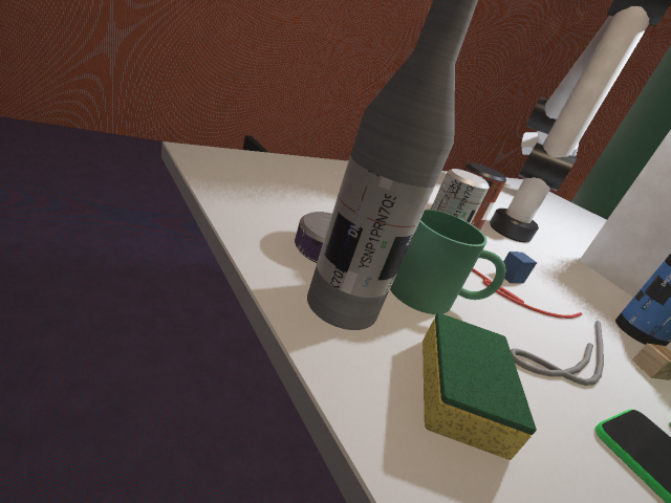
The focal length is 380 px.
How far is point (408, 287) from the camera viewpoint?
418mm

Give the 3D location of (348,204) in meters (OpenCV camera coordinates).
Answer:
(0.011, -0.038, 0.312)

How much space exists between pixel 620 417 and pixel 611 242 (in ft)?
1.451

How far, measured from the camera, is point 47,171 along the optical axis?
6.150 ft

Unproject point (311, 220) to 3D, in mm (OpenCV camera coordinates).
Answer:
(-29, -38, 460)

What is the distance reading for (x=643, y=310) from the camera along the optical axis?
0.503m

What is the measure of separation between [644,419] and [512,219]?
42.2cm

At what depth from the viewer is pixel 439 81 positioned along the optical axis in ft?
0.881

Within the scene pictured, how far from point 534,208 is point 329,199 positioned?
387 mm

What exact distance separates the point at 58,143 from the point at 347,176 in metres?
2.524

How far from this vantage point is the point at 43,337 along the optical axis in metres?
1.079

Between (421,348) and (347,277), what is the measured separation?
0.354 feet

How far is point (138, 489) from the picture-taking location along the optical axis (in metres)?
0.827

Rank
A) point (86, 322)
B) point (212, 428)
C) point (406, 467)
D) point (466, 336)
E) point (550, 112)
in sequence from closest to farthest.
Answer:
point (406, 467)
point (466, 336)
point (550, 112)
point (212, 428)
point (86, 322)

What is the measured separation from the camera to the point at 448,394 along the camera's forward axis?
0.270 meters

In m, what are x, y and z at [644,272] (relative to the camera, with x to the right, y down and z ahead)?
(0.516, 0.036, 0.632)

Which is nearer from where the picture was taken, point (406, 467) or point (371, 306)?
point (406, 467)

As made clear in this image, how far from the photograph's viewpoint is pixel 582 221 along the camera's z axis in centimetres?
102.1

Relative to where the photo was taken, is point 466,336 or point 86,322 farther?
point 86,322

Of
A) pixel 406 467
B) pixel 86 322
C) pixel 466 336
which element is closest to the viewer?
pixel 406 467

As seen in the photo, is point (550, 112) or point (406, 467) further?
point (550, 112)

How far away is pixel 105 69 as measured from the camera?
232.9 centimetres

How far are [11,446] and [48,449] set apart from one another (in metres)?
0.073
